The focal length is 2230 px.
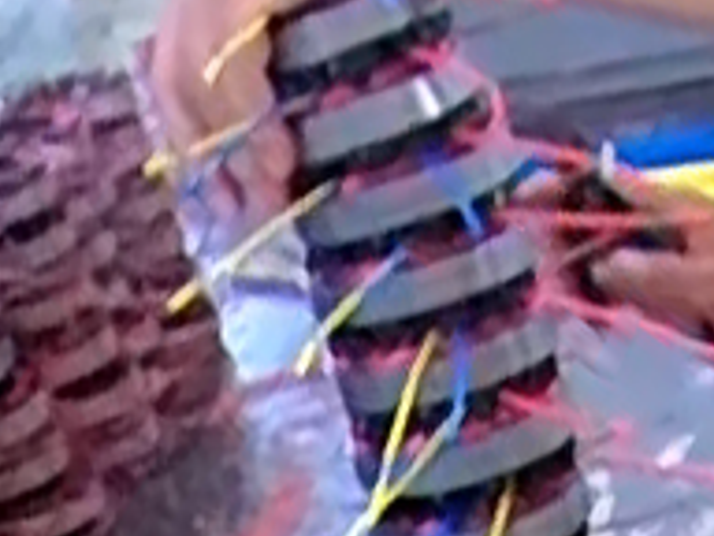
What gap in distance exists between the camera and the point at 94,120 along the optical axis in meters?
1.30

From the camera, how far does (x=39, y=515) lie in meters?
1.14

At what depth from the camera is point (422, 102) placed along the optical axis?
0.81 metres

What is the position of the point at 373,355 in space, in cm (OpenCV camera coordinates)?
(0.6, 3.3, 83.0)

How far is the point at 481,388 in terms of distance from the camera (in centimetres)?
81.0

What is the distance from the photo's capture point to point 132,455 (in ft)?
4.02

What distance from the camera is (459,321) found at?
81.4 cm

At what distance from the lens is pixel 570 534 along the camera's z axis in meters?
0.83

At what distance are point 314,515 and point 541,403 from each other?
1.143 ft

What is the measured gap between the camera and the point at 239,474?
125.3cm

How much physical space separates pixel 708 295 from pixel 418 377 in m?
0.18

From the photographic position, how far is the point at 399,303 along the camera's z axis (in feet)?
2.61

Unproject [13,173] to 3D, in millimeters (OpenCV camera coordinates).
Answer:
(-185, -51, 1213)

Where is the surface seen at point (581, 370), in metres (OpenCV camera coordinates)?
(0.110, 0.050, 1.086)

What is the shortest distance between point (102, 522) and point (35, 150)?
0.706 feet

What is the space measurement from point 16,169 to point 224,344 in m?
0.25

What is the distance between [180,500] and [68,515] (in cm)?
7.9
